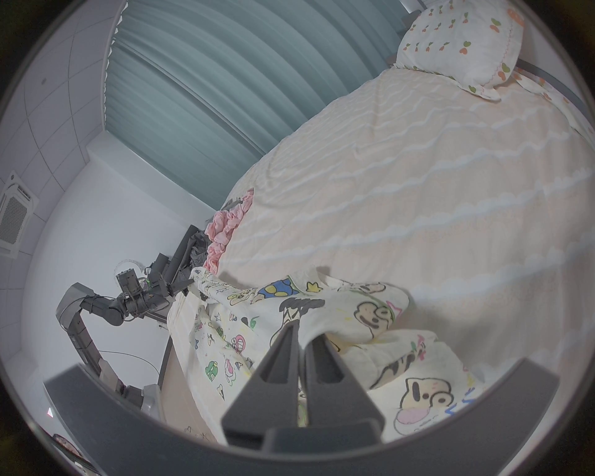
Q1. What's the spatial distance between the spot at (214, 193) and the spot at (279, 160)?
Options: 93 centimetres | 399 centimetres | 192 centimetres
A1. 192 centimetres

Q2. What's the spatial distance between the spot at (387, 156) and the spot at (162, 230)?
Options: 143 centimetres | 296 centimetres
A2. 296 centimetres

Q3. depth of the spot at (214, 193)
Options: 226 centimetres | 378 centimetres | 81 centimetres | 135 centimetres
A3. 226 centimetres

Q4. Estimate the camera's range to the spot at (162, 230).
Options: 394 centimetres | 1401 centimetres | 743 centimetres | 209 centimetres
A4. 209 centimetres

